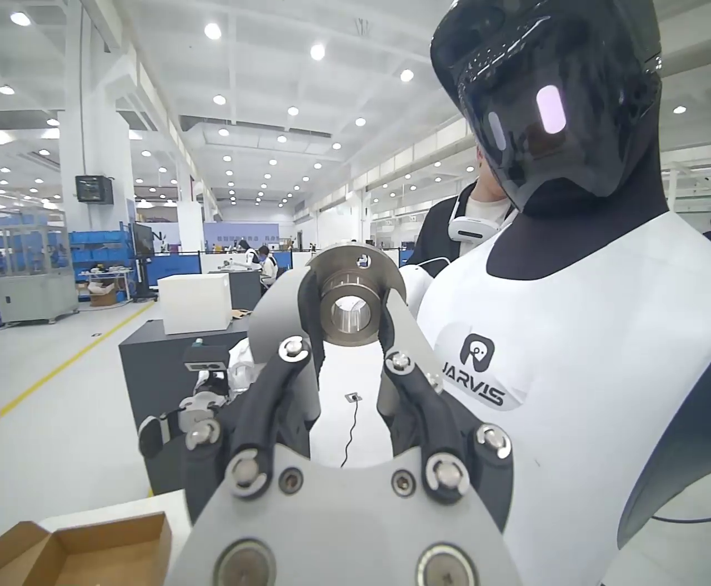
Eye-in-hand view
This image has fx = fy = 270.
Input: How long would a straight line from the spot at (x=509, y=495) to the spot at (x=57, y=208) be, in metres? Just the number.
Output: 7.432
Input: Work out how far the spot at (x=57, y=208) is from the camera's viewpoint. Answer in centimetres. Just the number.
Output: 466.4
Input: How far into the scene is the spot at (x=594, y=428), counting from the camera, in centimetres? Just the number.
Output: 16.8
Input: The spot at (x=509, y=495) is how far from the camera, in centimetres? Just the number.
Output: 6.2
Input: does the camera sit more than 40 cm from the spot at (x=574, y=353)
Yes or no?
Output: no
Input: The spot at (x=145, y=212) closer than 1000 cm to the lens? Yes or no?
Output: yes
